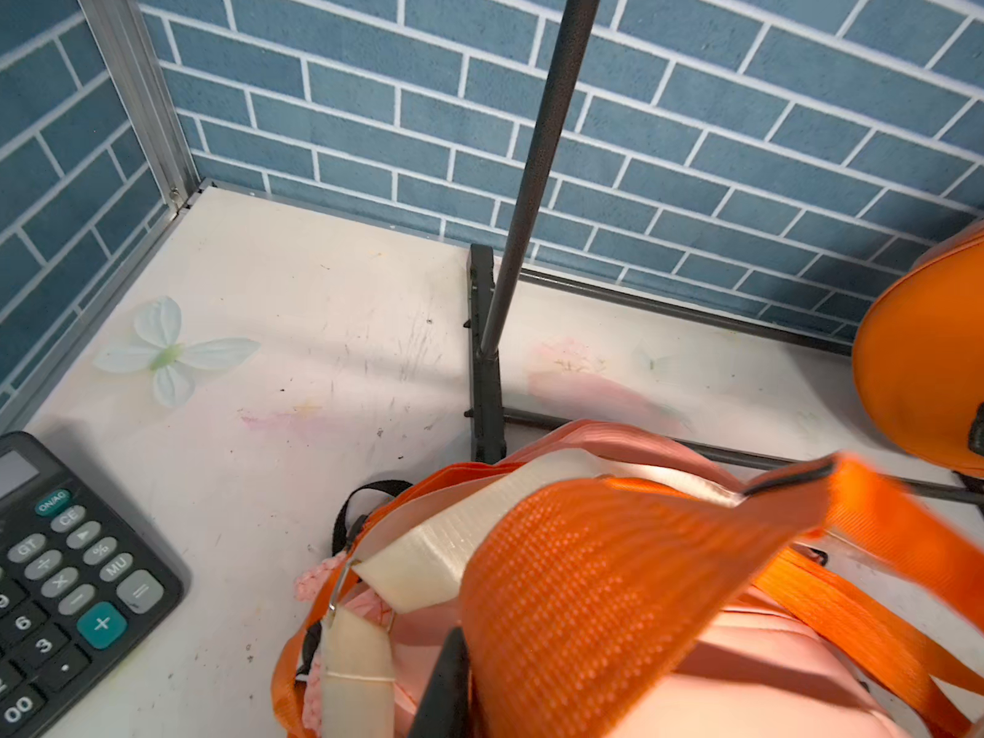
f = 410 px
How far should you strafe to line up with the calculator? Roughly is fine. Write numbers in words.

Twenty-five centimetres left

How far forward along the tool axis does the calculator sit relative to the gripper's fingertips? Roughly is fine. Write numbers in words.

Ten centimetres

